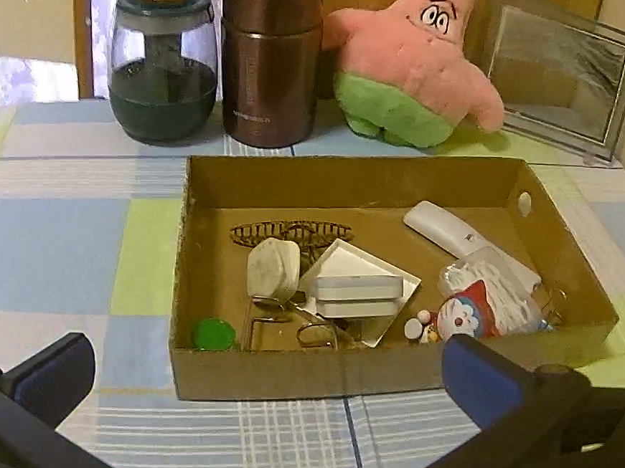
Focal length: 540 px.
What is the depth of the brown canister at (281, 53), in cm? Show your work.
Actual size ≈ 10.7 cm
Edge pixels: (221, 52), (320, 55)
Size in pixels = √((320 − 221)² + (55 − 52)²) = 99 px
Distance = focal length × actual size / size in pixels = 540 × 10.7 / 99 = 58.4 cm
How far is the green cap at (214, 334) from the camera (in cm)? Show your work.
Actual size ≈ 3.1 cm
Edge pixels: (191, 334), (235, 334)
Size in pixels = 235 − 191 = 44 px
Distance = focal length × actual size / size in pixels = 540 × 3.1 / 44 = 38.0 cm
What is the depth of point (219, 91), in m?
0.67
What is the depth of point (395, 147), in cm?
62.2
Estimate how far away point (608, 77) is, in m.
0.58
